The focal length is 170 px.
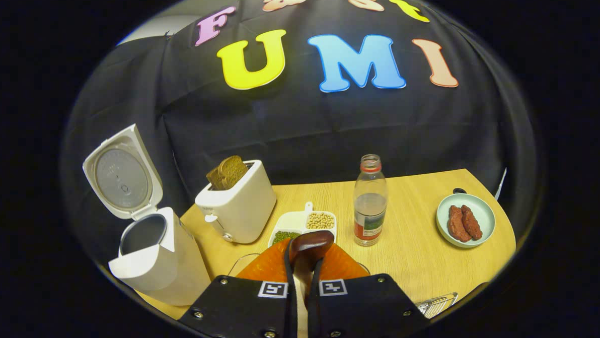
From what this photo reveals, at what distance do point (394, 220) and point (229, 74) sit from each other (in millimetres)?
842

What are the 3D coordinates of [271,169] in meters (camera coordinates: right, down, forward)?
(-0.130, 0.000, 0.734)

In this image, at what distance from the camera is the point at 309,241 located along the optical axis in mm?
97

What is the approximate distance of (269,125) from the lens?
64.0 centimetres

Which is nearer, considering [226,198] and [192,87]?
[226,198]

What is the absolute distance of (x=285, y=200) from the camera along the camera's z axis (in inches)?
21.42

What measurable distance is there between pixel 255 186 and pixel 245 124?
373 millimetres

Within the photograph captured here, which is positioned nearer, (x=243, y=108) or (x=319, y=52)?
(x=319, y=52)

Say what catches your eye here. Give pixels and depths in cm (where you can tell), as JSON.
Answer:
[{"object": "white toaster", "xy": [239, 206], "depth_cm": 34.6}, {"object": "cooker", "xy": [161, 264]}, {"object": "dark wooden spoon", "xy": [311, 243], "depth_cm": 9.6}, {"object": "metal rack", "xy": [437, 303]}, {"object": "plastic bottle", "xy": [370, 206], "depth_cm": 24.8}, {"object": "wooden table", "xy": [421, 257], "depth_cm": 21.7}]

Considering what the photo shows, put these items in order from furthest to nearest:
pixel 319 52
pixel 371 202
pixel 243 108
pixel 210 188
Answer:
pixel 243 108 > pixel 319 52 > pixel 210 188 > pixel 371 202

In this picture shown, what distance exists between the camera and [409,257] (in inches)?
9.14

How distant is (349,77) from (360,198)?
1.695 feet

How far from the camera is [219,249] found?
1.206 ft

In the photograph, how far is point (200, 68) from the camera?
0.498m

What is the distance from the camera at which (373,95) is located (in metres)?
0.510

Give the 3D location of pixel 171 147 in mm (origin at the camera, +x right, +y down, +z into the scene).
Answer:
(-747, -142, 712)

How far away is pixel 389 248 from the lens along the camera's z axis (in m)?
0.277

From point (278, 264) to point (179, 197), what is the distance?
93.7cm
